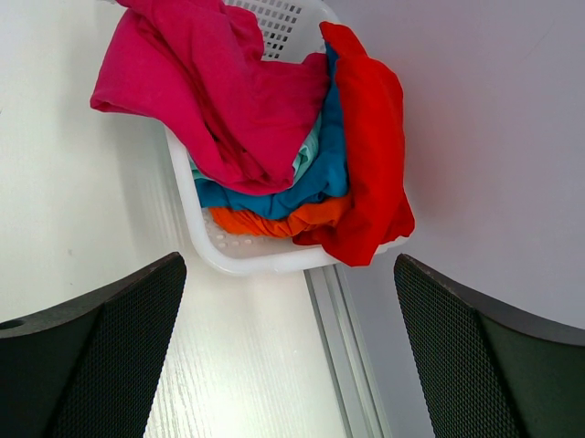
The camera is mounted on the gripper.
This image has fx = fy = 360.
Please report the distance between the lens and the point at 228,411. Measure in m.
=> 0.335 m
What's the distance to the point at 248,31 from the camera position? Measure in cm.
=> 41.4 cm
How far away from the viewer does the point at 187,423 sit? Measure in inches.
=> 12.3 in
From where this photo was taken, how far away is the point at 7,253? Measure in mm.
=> 290 mm
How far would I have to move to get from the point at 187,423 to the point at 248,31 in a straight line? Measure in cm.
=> 41.4 cm
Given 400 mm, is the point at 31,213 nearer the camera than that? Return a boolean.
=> true
